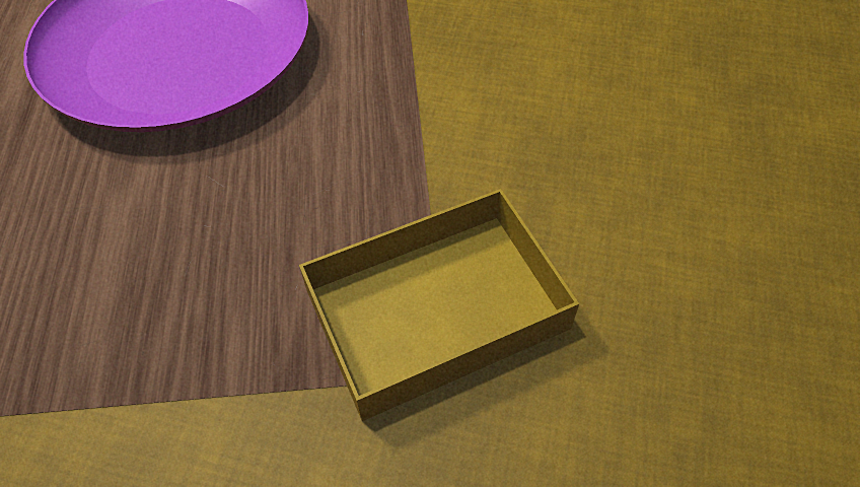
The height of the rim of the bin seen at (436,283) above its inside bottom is 2.6 centimetres.
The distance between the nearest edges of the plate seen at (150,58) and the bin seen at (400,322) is 14.0 centimetres.
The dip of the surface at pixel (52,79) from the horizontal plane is 30°.
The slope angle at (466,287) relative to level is 0°.
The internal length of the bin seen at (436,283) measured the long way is 12.2 centimetres.
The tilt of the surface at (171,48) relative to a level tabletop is 0°.
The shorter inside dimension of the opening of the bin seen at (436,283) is 8.3 centimetres.
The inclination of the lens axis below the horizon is 55°.
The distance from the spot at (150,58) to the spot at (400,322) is 29.6 centimetres.
